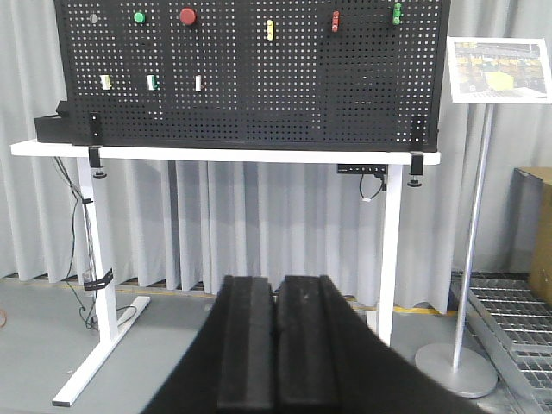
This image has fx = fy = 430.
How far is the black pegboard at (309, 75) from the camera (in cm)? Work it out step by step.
True size ≈ 98.9 cm
Edge pixels: (65, 75), (442, 75)
Size in pixels = 442 - 65 = 377 px
Depth = focal length * true size / size in pixels = 430 * 98.9 / 377 = 112.8 cm
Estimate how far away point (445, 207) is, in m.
1.792
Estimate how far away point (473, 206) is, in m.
1.387
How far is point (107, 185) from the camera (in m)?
2.007
